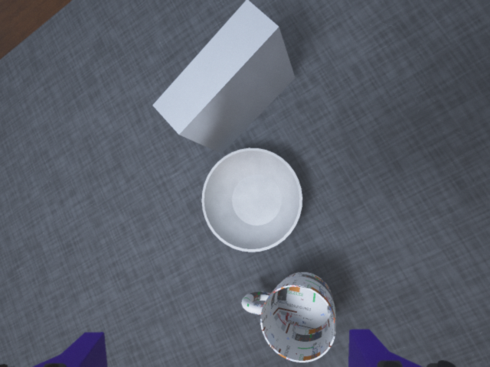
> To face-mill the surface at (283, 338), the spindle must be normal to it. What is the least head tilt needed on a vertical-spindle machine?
89 degrees
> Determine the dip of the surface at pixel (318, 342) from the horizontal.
89 degrees
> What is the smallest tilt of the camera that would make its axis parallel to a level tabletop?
74 degrees
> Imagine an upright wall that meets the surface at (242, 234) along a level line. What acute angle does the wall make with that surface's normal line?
46 degrees
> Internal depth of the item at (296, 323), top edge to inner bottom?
3 inches
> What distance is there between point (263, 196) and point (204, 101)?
6 inches
